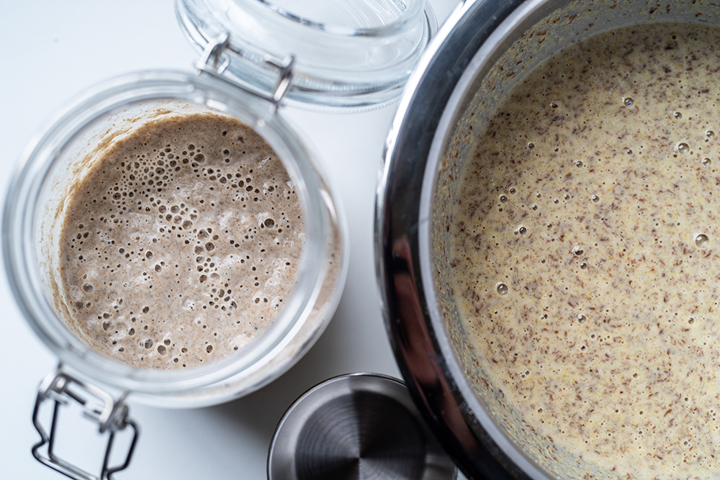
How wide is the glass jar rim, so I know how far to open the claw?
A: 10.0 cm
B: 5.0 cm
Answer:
A
